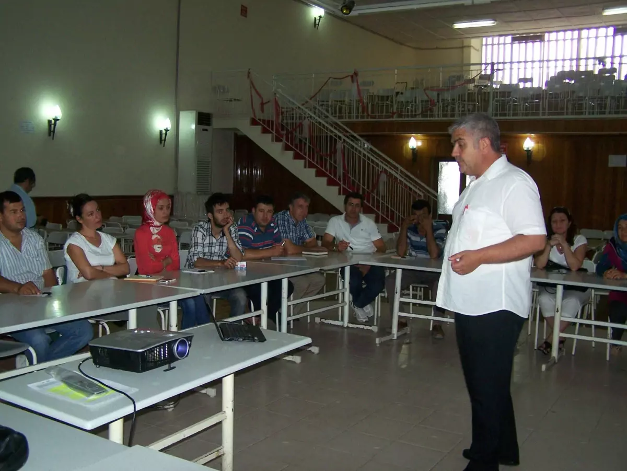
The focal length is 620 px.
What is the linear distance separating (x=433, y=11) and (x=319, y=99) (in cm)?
344

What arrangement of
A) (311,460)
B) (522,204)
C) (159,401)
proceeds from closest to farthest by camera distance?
(159,401)
(522,204)
(311,460)

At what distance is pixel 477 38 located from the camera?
661 inches

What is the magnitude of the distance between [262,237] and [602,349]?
306cm

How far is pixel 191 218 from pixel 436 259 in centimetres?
517

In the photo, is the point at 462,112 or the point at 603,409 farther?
the point at 462,112

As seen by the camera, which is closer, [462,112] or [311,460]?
[311,460]

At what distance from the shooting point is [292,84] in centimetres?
1363

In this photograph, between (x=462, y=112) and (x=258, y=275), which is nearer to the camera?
(x=258, y=275)

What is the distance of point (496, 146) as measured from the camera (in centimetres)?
257

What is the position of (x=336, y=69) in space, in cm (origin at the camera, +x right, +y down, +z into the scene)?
(57, -409, 1516)

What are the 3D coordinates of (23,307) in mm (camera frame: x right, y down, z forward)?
(-1467, 365, 3117)

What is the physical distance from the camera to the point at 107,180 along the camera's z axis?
10242 mm

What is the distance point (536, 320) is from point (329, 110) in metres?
8.13

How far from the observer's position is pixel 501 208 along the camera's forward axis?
2488 millimetres

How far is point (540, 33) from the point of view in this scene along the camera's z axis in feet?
51.4

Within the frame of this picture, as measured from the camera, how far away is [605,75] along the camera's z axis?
10.6m

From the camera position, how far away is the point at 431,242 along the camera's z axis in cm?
568

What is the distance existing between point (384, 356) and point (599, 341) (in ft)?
5.32

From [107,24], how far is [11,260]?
7172 mm

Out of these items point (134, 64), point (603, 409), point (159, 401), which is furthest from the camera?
point (134, 64)

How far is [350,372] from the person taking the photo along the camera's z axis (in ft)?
14.6

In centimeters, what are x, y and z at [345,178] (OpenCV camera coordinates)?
(59, -104, 1127)
